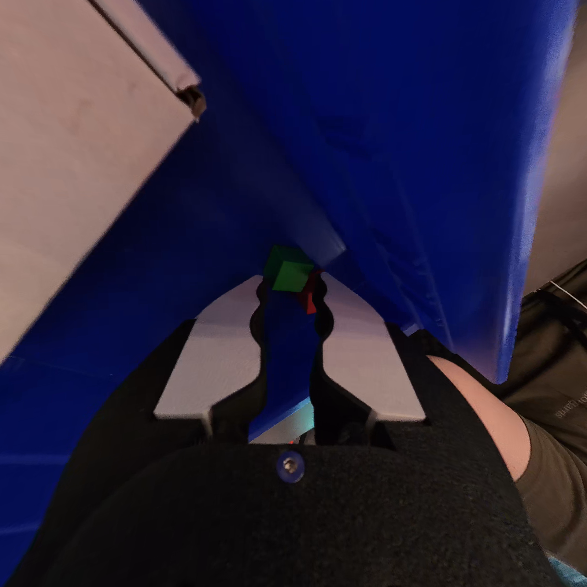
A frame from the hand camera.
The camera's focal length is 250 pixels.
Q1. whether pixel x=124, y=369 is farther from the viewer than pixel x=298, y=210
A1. Yep

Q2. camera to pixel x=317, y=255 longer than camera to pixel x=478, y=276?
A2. Yep

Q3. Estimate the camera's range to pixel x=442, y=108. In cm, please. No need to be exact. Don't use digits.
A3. Four centimetres

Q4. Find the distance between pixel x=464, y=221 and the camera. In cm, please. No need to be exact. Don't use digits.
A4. Five centimetres

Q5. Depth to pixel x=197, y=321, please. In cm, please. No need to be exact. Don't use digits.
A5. Nine centimetres

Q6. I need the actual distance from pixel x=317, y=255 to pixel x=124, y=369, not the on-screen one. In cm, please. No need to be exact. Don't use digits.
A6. Fifteen centimetres

